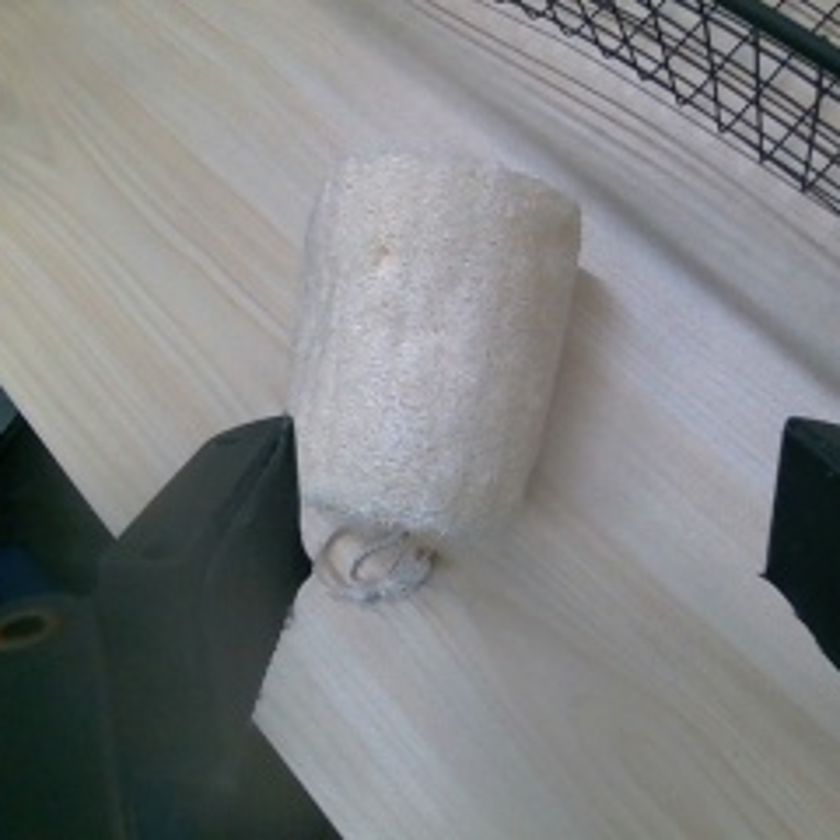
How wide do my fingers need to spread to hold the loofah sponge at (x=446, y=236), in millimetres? It's about 58 millimetres across.
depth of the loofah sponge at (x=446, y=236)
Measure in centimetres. I'd estimate 16 centimetres.
